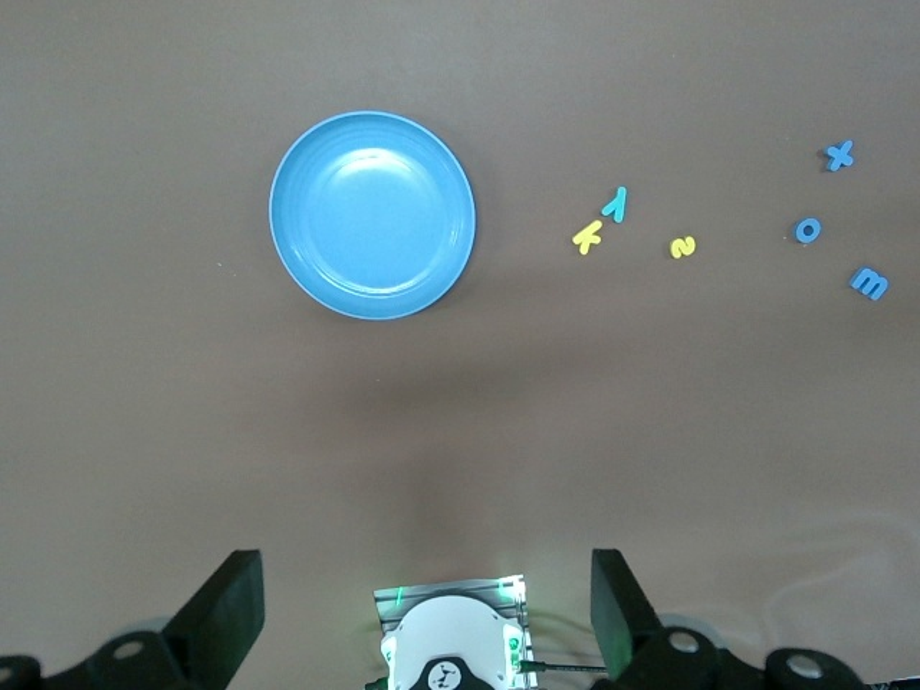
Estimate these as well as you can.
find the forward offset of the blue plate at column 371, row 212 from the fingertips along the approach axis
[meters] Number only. 0.403
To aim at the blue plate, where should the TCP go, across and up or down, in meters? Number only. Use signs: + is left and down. (0.082, -0.166)
